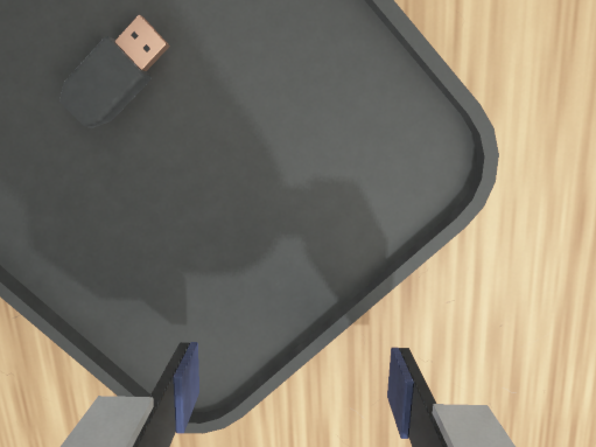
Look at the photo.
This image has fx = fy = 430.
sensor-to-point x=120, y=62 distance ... 141 millimeters
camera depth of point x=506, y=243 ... 165 millimeters
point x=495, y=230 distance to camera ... 164 millimeters
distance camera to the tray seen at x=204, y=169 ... 158 millimeters
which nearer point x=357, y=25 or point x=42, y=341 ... point x=357, y=25
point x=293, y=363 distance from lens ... 166 millimeters
